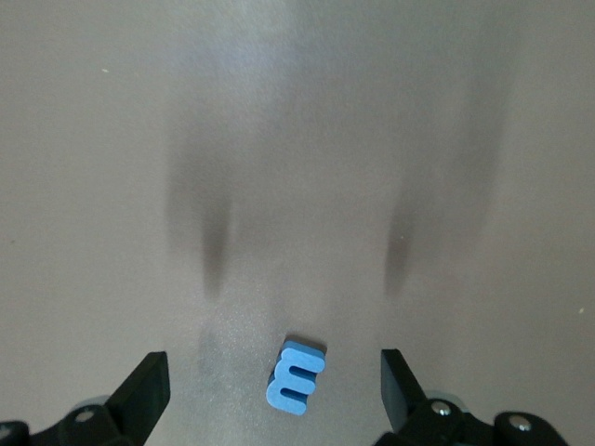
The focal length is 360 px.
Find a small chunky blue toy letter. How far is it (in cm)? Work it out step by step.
Position in the image: (292, 381)
Edges: (283, 410), (307, 345)
Size in the image = √((307 − 283)² + (410 − 345)²) = 69 px
True size ≈ 3.7 cm
Depth = focal length × true size ÷ size in the image = 360 × 3.7 ÷ 69 = 19.3 cm
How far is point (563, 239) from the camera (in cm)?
18.4
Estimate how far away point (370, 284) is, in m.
0.190
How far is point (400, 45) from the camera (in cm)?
16.7
